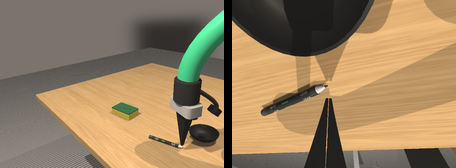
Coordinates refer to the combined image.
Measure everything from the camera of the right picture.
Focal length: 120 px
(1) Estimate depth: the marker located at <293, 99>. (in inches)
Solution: 6.0 inches
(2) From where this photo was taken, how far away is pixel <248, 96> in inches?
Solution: 6.3 inches
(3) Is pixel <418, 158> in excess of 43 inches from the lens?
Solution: yes
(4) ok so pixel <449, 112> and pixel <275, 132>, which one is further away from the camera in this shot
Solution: pixel <275, 132>
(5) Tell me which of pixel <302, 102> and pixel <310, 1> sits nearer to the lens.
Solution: pixel <310, 1>
